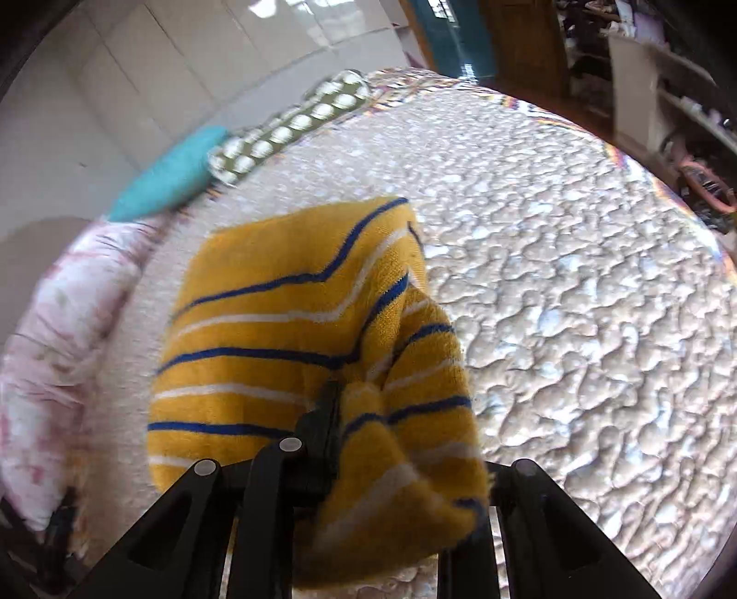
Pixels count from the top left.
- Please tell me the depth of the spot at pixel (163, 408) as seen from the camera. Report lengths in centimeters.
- 12.7 centimeters, roughly.
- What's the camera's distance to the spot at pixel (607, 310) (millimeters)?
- I'd estimate 117 millimeters.
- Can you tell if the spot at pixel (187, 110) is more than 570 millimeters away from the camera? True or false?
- True.
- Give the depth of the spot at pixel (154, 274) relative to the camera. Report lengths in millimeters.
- Maybe 475 millimeters.
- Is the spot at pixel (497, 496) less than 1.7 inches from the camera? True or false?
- False.
